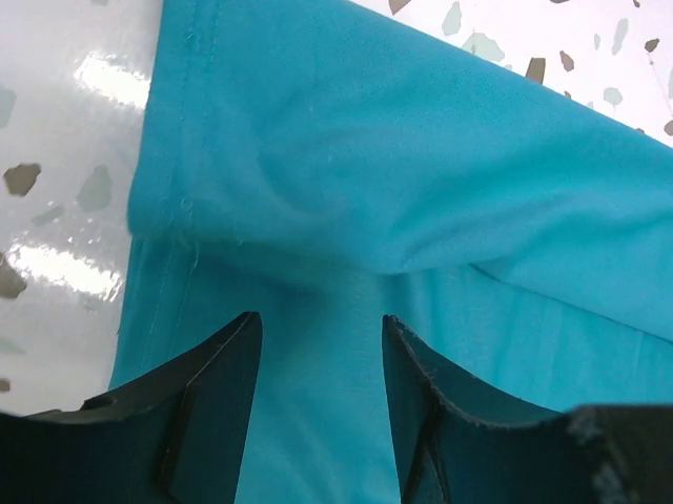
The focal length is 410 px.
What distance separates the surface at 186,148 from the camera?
Approx. 5.8 inches.
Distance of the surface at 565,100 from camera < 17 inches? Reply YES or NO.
YES.
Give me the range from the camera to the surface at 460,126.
Approx. 6.9 inches.
